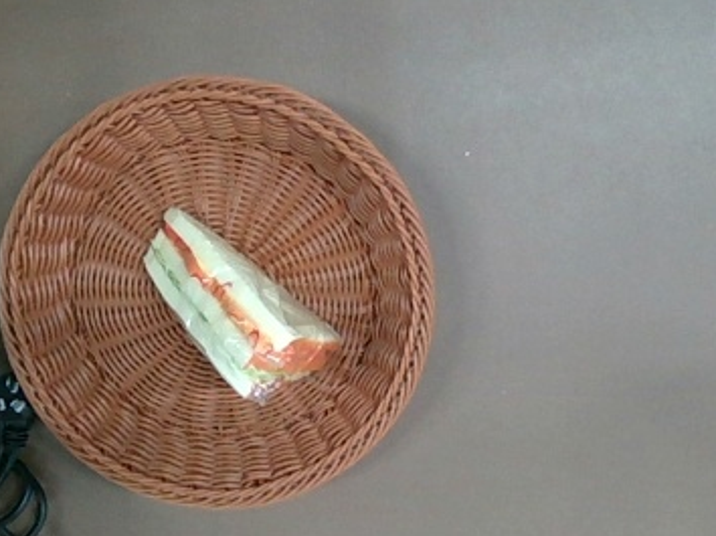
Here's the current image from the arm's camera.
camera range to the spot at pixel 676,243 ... 23.2 inches
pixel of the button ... button not found
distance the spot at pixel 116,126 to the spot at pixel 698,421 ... 18.9 inches
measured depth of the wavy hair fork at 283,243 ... no wavy hair fork in this image
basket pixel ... 90,379
